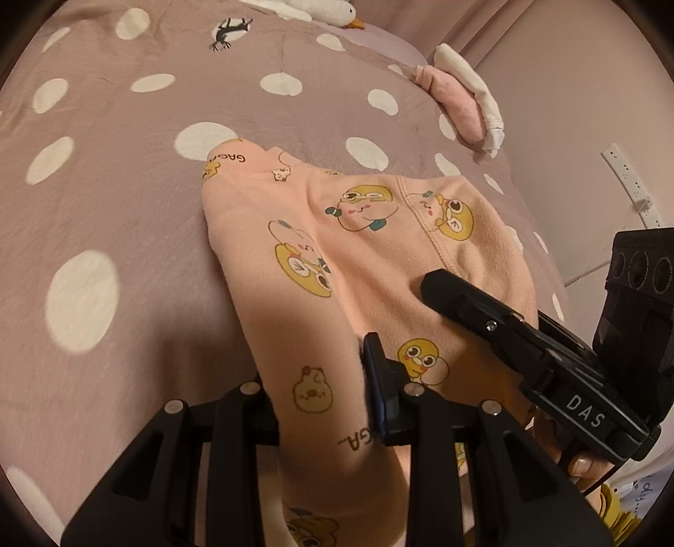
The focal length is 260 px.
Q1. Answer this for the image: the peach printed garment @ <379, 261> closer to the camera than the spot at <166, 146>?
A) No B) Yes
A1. B

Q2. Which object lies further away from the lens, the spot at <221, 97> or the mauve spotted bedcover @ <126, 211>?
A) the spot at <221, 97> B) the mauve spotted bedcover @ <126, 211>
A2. A

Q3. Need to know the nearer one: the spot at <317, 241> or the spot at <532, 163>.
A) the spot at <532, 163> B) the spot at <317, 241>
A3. B

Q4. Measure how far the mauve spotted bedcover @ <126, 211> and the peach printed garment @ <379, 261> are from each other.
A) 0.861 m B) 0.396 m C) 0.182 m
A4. C

